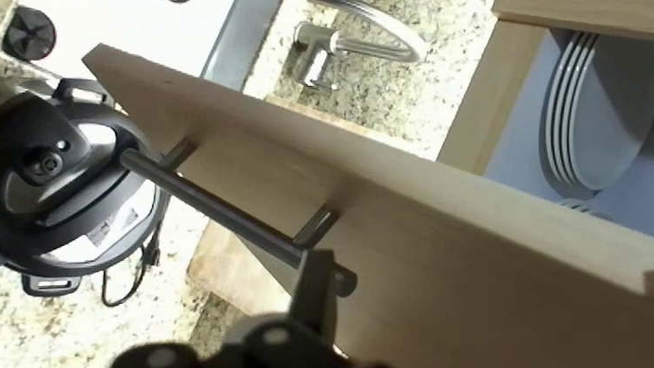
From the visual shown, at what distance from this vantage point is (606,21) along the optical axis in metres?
0.592

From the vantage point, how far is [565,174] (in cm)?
70.7

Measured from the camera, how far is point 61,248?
79.3cm

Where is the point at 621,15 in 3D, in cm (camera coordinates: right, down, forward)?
(27.4, -15.8, 58.3)

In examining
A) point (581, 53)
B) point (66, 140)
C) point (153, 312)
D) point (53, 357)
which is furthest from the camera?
point (153, 312)

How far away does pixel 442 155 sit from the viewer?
27.13 inches

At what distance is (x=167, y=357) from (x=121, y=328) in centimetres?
113.9

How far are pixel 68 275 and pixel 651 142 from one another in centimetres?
75.5

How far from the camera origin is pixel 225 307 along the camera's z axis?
124.2 cm

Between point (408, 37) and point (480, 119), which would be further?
point (408, 37)

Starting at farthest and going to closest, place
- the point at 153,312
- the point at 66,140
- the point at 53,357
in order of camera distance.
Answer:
1. the point at 153,312
2. the point at 53,357
3. the point at 66,140

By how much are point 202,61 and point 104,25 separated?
0.194 meters

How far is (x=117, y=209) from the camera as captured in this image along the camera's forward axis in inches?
31.41

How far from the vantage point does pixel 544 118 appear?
26.82 inches

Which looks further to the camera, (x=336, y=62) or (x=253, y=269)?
(x=336, y=62)

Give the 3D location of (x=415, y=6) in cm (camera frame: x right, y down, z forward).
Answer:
(16.0, -31.7, 115.6)

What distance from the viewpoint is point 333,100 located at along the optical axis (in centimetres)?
121.2

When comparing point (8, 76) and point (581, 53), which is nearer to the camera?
point (581, 53)

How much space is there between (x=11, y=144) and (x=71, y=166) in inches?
2.50

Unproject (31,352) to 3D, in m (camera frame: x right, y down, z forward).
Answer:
(-0.472, 0.273, 1.081)

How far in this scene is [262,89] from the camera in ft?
4.042

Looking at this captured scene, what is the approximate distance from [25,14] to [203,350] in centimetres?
65.0

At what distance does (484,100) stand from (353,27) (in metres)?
0.617
